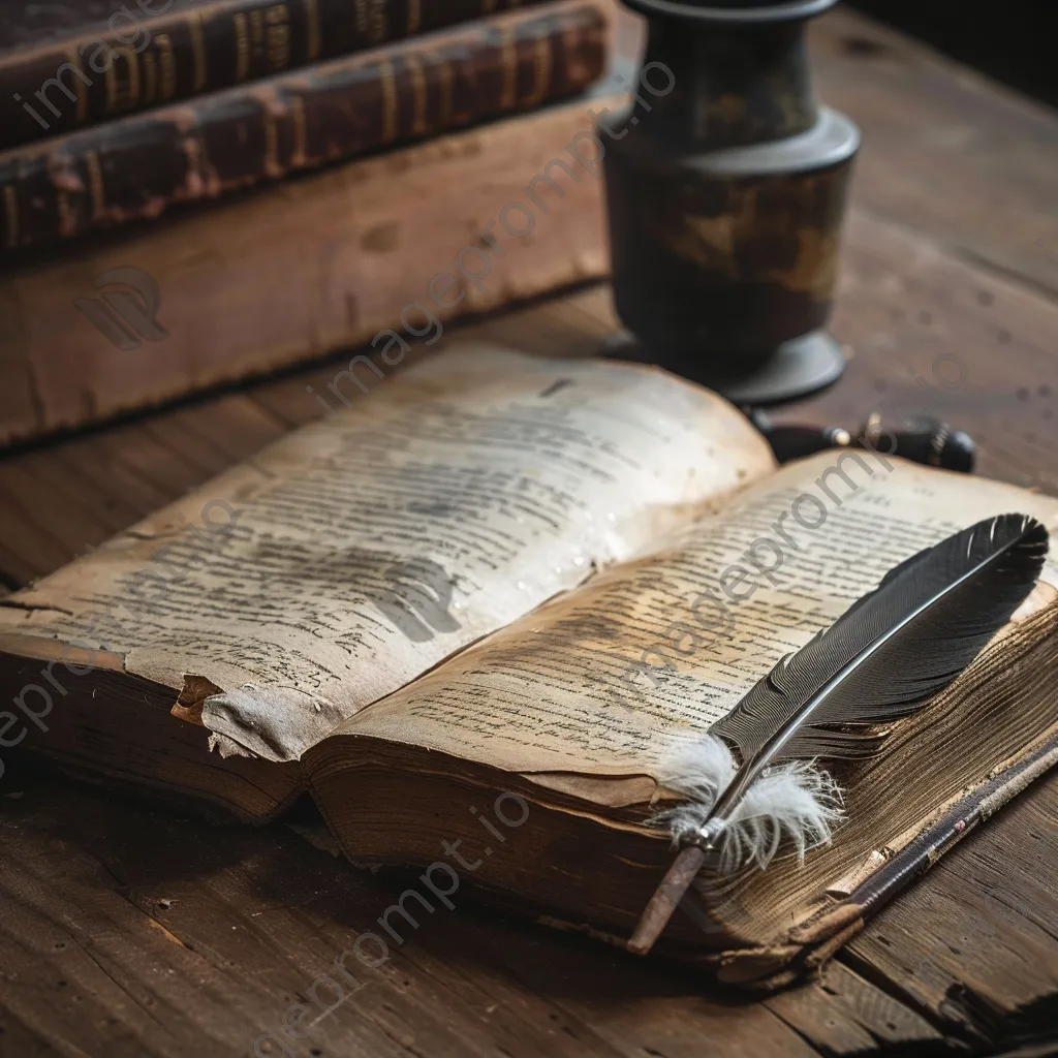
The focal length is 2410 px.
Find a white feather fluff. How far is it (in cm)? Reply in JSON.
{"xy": [758, 810], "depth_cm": 72.6}
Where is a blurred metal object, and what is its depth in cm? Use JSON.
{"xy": [872, 437], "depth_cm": 100.9}
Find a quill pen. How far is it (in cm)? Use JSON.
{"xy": [844, 702], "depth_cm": 76.8}
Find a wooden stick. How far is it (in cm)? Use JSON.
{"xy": [666, 898], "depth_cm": 69.7}
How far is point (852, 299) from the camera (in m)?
1.237
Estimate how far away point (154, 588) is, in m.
0.887
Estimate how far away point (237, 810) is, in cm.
81.7
